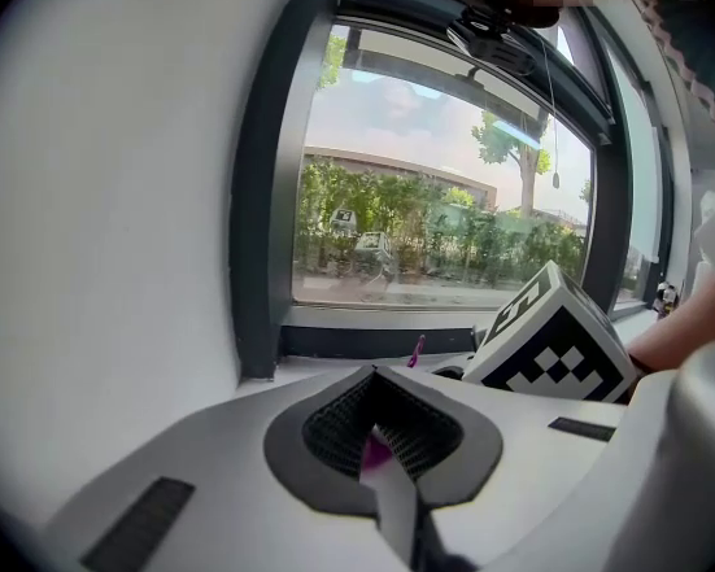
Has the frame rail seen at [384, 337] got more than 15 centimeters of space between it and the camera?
Yes.
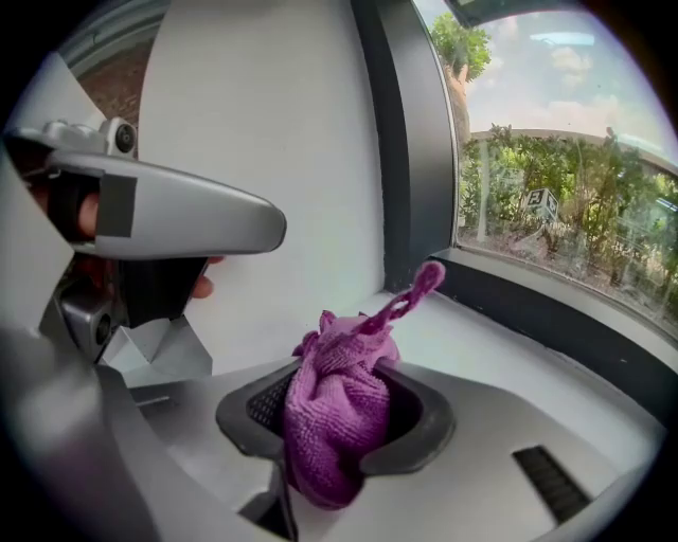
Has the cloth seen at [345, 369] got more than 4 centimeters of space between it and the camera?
Yes.
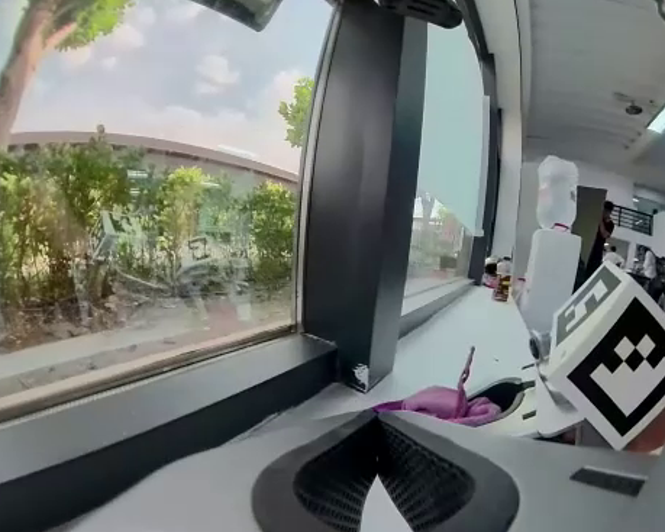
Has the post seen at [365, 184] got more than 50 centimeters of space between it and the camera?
No.
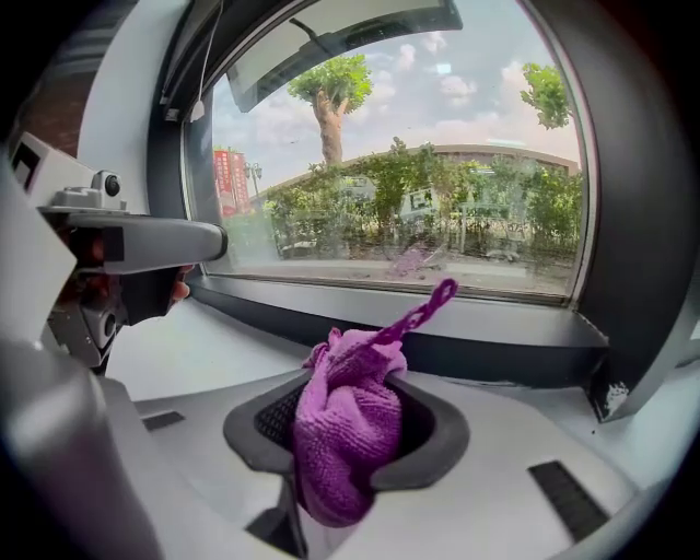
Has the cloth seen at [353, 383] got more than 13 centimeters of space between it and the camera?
No.
